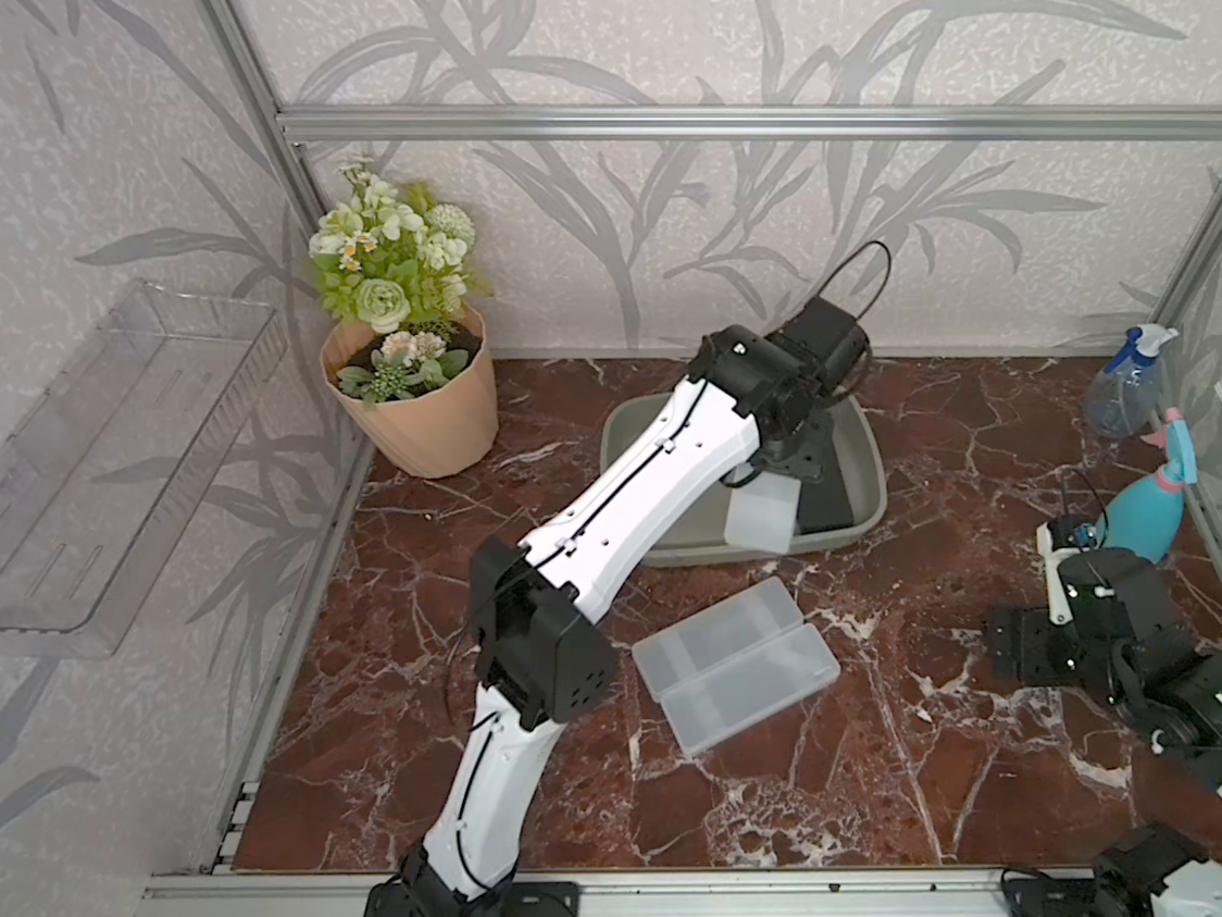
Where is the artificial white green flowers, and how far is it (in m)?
(391, 268), 0.924 m
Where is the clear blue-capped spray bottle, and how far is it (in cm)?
(1119, 403), 116.4 cm
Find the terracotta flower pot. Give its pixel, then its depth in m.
(449, 423), 0.959 m
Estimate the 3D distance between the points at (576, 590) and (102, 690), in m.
0.54
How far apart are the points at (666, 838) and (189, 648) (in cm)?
53.8
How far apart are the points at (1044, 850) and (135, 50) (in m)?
1.19
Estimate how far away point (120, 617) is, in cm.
60.5
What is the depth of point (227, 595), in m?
0.91
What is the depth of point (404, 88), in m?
0.95
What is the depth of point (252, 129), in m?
0.94
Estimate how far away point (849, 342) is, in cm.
66.4
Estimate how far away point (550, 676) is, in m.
0.52
